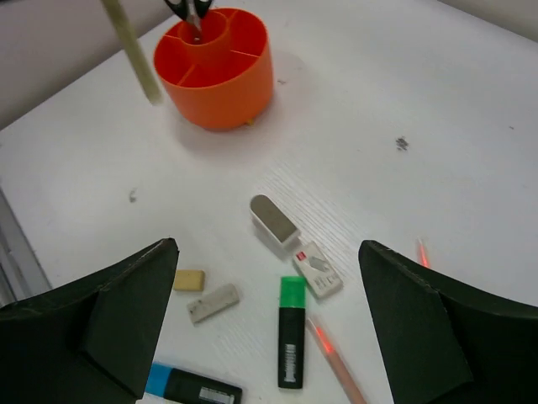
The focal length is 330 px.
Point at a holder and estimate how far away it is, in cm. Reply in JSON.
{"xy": [227, 97], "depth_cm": 39.4}
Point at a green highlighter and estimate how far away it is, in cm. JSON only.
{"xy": [292, 332], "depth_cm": 32.1}
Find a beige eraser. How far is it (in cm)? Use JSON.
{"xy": [189, 280], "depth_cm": 36.3}
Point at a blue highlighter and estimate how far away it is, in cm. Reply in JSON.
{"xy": [193, 389], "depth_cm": 31.2}
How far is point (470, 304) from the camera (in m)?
0.074
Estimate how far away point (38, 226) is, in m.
0.441
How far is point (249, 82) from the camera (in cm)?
39.3
